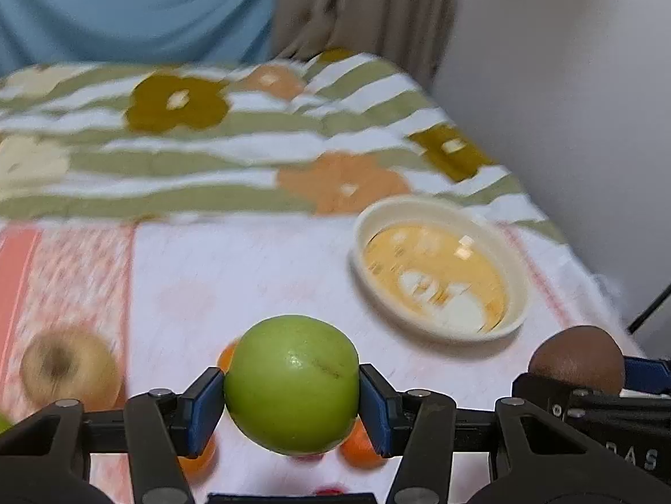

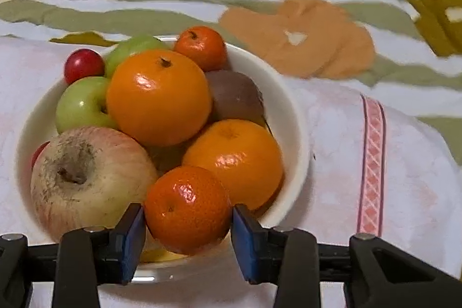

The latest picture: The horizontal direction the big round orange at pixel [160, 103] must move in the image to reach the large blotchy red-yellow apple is left.
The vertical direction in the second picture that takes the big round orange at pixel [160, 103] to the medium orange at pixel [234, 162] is down.
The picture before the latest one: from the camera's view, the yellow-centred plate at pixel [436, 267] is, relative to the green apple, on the right.
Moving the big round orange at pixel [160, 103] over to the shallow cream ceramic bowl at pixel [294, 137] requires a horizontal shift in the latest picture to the right.
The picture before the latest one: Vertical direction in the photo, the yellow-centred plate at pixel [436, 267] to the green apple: down.
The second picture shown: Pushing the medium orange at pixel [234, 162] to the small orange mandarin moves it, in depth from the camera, closer
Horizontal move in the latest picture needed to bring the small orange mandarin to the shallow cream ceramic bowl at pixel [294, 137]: right.
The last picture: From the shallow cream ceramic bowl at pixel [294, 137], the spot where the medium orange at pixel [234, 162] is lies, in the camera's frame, 0.044 m to the left, 0.012 m down and 0.032 m back.
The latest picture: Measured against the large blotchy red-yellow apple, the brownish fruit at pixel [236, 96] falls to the right in the image.
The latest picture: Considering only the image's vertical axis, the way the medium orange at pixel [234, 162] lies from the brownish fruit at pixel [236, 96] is down.
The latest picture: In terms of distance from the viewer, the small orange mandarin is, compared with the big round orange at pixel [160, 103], closer.
